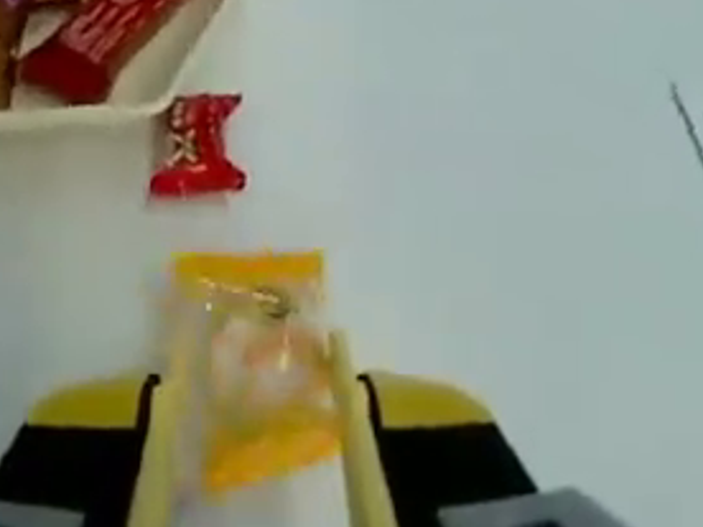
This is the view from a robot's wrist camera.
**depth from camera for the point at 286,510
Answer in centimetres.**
15.2 centimetres.

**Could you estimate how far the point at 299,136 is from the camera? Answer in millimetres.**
193 millimetres.

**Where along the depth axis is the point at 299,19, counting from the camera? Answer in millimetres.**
212 millimetres.

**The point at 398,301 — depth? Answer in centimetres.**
18.6 centimetres.

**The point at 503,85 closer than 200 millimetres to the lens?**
No.

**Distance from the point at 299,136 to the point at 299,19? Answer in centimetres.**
6.0 centimetres.

